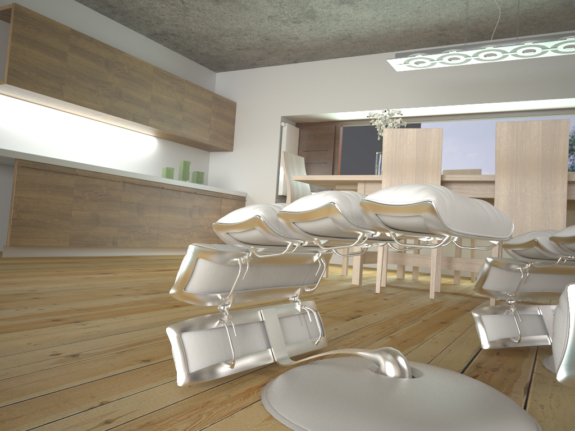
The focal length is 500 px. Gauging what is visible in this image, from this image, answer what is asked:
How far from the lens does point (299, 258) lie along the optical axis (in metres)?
1.26

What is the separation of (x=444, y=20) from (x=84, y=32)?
3.54m

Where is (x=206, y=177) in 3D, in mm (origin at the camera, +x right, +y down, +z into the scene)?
(-1092, -311, 6745)

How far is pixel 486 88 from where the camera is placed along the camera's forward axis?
5.12 meters

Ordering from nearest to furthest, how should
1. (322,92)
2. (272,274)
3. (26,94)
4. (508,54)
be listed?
(272,274) < (508,54) < (26,94) < (322,92)

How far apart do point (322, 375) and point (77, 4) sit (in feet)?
16.4

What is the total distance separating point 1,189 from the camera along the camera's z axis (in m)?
4.29

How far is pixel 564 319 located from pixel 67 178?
4.14 metres

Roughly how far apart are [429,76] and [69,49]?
143 inches

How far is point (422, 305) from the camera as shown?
8.53ft

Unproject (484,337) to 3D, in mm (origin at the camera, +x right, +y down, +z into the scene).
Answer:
(616, 428, 1554)

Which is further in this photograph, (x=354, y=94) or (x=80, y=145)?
(x=354, y=94)

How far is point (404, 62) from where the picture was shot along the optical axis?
12.9 feet

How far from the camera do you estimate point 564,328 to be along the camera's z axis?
61 cm

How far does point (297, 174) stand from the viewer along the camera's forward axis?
14.2 ft

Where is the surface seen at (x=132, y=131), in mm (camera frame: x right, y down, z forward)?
(-1730, -772, 5566)

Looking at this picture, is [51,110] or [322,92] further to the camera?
[322,92]

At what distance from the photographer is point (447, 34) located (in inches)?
200

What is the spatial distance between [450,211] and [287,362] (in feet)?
1.98

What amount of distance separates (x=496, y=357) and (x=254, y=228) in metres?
0.99

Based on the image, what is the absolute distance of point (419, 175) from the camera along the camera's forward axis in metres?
3.06

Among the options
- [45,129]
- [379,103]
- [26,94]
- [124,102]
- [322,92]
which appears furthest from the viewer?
[322,92]

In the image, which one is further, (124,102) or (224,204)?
(224,204)
